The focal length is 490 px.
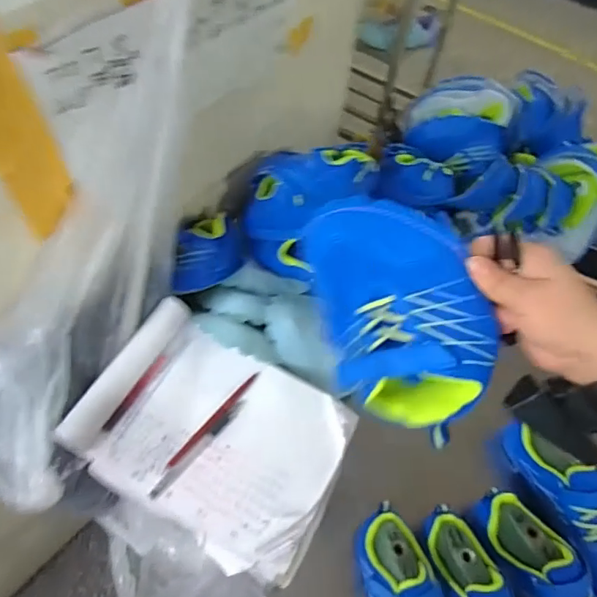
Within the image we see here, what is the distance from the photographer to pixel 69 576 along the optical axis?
3.932ft

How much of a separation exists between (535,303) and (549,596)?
0.380m

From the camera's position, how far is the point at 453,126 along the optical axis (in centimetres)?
81.4

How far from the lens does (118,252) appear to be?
0.500 m

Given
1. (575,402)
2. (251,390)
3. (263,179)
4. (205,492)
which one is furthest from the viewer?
(263,179)

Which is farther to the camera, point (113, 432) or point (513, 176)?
point (513, 176)

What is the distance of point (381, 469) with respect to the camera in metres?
0.862

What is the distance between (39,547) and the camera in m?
1.067

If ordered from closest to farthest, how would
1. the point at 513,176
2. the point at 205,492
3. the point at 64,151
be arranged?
the point at 64,151 → the point at 205,492 → the point at 513,176

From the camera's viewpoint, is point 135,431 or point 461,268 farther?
point 135,431

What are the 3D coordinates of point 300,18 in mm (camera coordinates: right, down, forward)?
(2, -342, 595)

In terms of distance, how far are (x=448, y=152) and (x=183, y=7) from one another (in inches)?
20.90

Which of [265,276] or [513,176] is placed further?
[513,176]

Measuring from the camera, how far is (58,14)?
381 mm

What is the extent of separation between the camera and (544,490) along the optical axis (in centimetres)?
59.2

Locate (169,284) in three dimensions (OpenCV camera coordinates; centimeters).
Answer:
(-15.5, -1.6, 58.5)

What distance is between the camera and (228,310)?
2.026 feet

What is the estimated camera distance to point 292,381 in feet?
1.909

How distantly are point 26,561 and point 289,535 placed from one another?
2.852ft

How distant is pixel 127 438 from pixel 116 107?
34.2 cm

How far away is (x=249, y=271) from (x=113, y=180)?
0.829ft

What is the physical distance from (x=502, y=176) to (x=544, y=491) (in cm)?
46.7

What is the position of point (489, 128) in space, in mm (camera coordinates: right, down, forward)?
(317, -282, 807)
